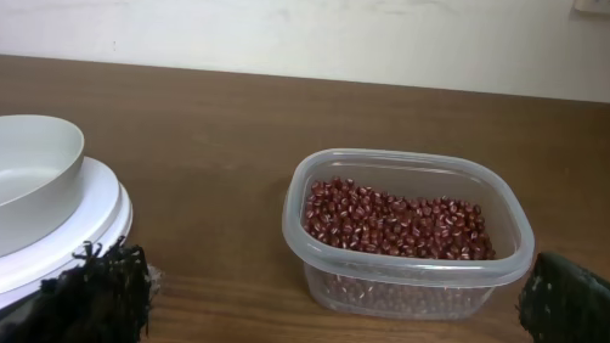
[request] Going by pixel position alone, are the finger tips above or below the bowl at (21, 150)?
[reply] Below.
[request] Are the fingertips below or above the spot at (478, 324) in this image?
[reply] Above.
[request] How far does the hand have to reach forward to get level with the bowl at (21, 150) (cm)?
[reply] 19.4 centimeters.
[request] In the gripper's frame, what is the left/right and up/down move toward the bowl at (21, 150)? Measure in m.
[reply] Left: 0.252 meters, down: 0.074 meters.
